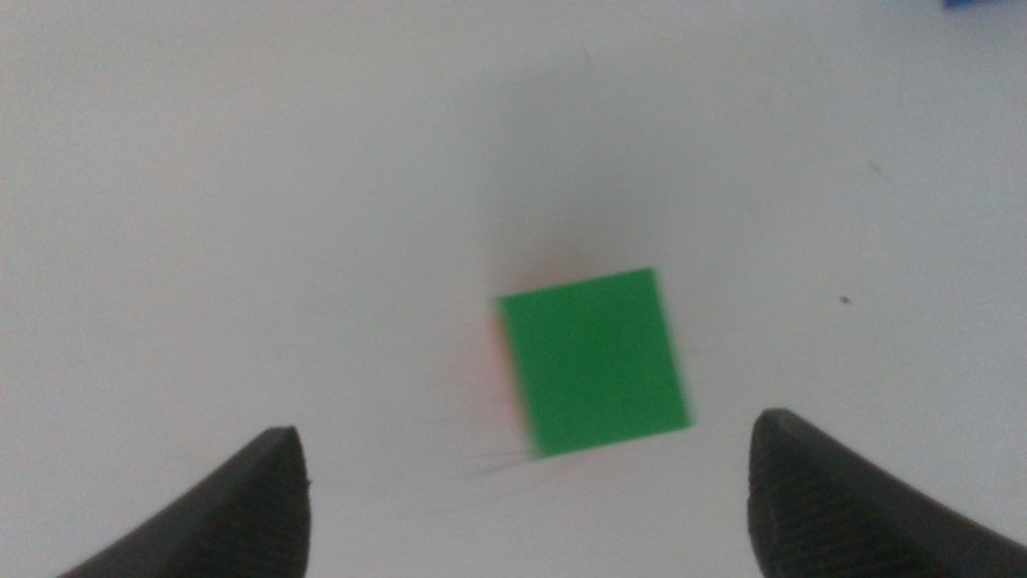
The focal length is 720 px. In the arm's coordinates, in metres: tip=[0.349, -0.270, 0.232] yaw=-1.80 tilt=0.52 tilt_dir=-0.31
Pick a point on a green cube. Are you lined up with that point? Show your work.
Green cube: at (592, 360)
Where the gripper would land: (523, 435)
Error right in the picture ≈ 0.020 m
Error up in the picture ≈ 0.020 m
Picture right, in the arm's axes = (cos(yaw), sin(yaw)) = (cos(-1.80), sin(-1.80)) = (-0.227, -0.974)
Picture up, in the arm's axes = (-sin(yaw), cos(yaw)) = (0.974, -0.227)
Move = error right · picture right + error up · picture up = 0.020 · (-0.227, -0.974) + 0.020 · (0.974, -0.227) = (0.015, -0.024) m
New position = tip + move = (0.349, -0.270) + (0.015, -0.024) = (0.364, -0.294) m
Distance to move = √(0.015² + (-0.024)²) = 0.028 m
Lined up (within 0.02 m)? 0.028 ≥ 0.02, so no
